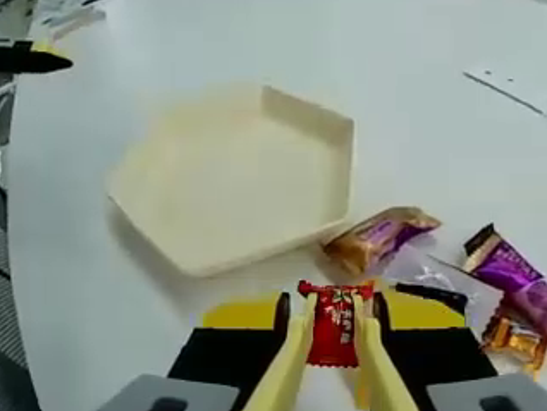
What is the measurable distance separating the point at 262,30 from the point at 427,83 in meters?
0.306

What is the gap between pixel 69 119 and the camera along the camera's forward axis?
0.433 metres

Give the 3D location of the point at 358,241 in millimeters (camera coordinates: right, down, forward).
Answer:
(57, 25, 242)

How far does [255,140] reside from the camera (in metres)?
0.355

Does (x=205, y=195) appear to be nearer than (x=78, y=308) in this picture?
No

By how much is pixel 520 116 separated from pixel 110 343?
465mm

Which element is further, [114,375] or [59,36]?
[59,36]

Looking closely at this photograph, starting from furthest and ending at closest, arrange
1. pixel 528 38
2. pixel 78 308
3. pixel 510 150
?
pixel 528 38
pixel 510 150
pixel 78 308

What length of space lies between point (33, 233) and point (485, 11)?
0.871 metres

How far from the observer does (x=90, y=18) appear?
2.480ft

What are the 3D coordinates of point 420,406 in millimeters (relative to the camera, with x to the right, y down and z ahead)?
(26, 41, 59)

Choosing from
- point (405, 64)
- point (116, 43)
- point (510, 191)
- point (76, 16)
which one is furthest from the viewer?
point (76, 16)

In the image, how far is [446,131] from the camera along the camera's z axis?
34.2 centimetres

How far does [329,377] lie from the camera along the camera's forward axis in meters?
0.203

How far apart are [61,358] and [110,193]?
5.55 inches

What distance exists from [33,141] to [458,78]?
576 millimetres

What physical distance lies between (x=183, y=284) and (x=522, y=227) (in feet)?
0.883

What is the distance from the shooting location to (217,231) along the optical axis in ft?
0.931

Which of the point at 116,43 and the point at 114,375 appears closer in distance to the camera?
the point at 114,375

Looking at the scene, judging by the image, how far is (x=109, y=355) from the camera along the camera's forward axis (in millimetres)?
223

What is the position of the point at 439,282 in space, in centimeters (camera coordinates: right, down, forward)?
(10.2, 5.3, 21.2)

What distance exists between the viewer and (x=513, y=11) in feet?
1.988

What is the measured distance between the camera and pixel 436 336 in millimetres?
79
